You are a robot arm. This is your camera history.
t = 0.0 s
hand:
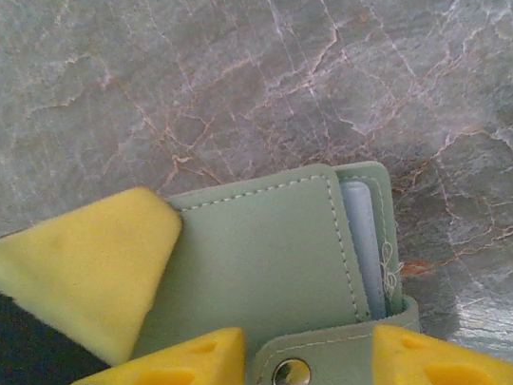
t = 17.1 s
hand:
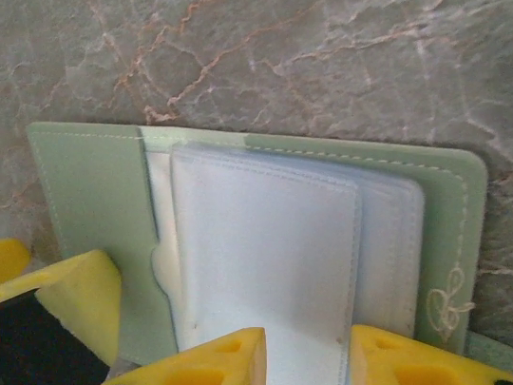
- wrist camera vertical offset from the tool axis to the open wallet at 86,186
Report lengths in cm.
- Up: 1.5 cm.
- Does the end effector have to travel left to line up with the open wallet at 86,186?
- Yes.
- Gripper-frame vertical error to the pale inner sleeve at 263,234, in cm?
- Up: 2.4 cm.
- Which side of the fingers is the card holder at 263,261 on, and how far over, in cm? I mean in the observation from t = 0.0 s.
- Left: 1.2 cm.
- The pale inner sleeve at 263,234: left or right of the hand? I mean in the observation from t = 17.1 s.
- Left.
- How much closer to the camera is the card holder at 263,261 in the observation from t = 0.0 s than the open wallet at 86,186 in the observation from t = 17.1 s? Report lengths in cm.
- 4.3 cm.
